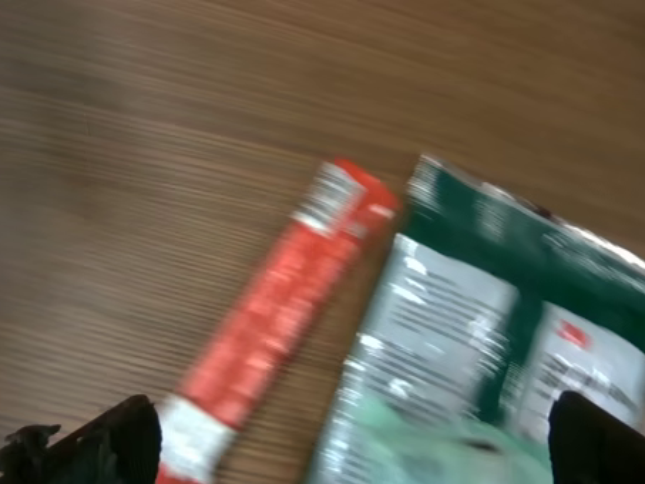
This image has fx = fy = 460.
<question>On a mirror-reversed display of this view, which side of the green package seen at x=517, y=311 would the long red pack show up on, right or left?</question>
<answer>right</answer>
<question>If each object's y is its pixel distance from the top edge of the image, which is nearer zero, the long red pack or the green package?</question>
<answer>the long red pack</answer>
<question>If the photo were rotated 90 degrees clockwise, which would be further left: the long red pack or the green package?</question>
<answer>the green package</answer>
<question>Suppose the long red pack got nudged directly away from the green package. Would it move to the right or left in the image?</question>
<answer>left</answer>
